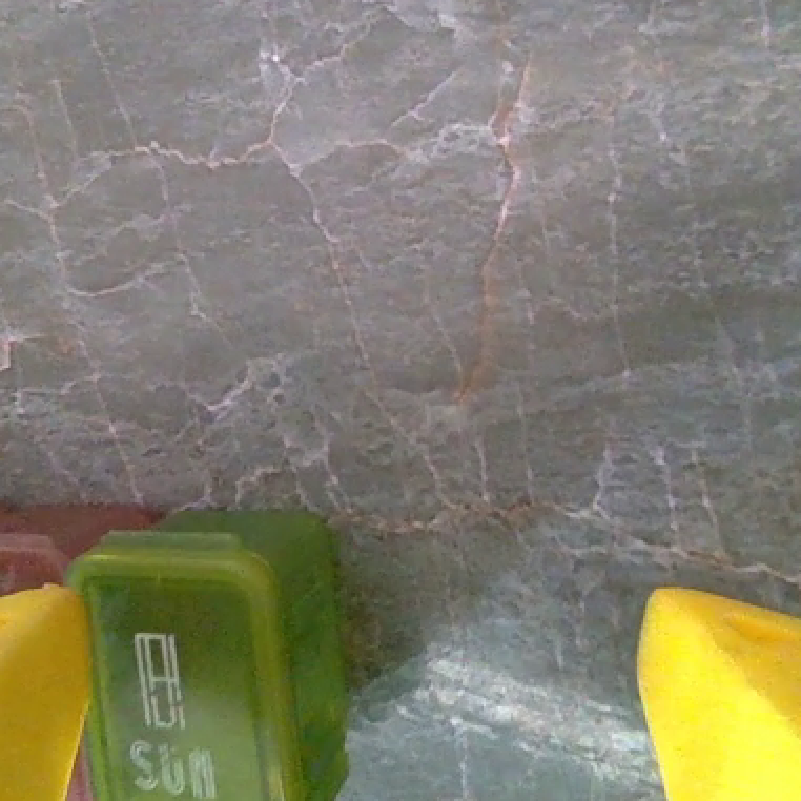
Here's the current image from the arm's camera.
Aligning the TCP with the green container lid at pixel (219,694) requires a shift to the left.
In the wrist camera image, the vertical offset of the green container lid at pixel (219,694) from the gripper's pointing line is 0.008 metres down.
